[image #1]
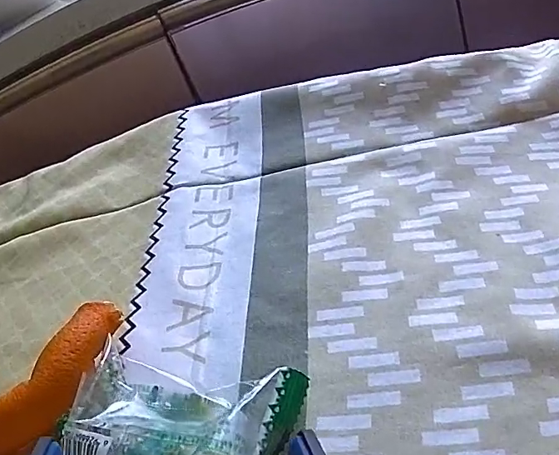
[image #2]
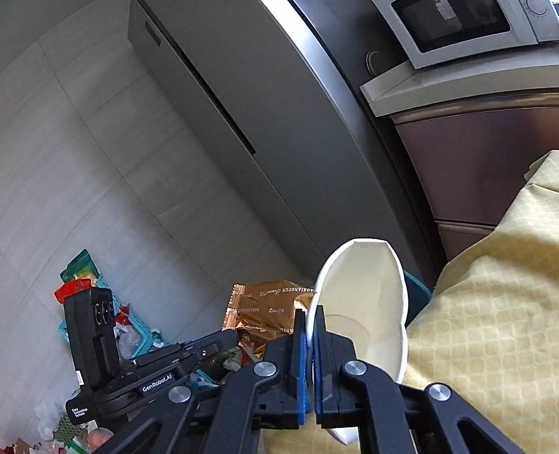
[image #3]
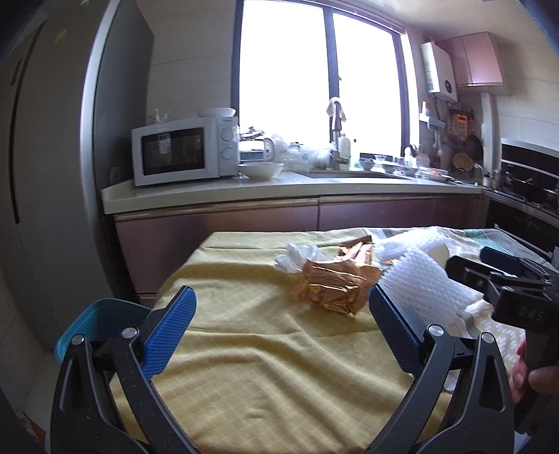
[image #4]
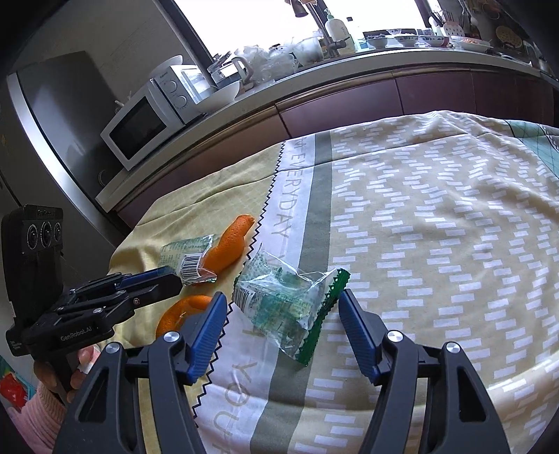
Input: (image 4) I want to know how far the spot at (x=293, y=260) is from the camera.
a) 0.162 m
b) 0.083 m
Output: a
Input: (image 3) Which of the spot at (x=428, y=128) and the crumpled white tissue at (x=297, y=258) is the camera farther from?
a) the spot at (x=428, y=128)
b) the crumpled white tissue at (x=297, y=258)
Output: a
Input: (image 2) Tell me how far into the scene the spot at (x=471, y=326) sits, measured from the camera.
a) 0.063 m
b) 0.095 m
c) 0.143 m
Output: c
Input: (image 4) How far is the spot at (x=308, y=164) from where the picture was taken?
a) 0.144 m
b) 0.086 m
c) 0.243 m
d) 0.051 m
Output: c
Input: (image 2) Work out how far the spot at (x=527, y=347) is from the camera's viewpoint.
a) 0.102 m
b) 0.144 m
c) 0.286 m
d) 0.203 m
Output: a
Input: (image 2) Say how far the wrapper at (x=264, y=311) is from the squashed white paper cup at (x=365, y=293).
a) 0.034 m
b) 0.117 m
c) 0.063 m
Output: b
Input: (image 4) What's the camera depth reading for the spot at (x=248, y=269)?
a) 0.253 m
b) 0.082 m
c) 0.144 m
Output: c
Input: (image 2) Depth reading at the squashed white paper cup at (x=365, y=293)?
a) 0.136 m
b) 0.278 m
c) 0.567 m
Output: a
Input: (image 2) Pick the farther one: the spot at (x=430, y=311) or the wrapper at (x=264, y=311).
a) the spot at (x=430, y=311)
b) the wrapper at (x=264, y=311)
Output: b
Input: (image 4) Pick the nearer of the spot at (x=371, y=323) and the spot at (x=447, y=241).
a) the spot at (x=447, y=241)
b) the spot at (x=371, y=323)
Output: b
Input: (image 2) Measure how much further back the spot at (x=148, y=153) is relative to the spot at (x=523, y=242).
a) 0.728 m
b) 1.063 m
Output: b
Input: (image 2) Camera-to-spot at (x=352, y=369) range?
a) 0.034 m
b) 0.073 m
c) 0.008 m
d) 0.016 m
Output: b
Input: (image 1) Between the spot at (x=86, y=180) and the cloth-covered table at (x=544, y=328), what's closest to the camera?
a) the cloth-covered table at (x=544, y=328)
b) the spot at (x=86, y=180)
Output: a
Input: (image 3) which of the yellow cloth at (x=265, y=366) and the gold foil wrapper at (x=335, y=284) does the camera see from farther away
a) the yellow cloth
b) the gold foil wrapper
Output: b
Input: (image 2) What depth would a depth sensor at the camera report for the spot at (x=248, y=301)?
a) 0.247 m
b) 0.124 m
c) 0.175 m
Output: a
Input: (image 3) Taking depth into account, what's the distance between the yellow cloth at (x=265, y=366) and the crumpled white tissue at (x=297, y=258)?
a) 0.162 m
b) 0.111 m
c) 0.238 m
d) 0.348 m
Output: a
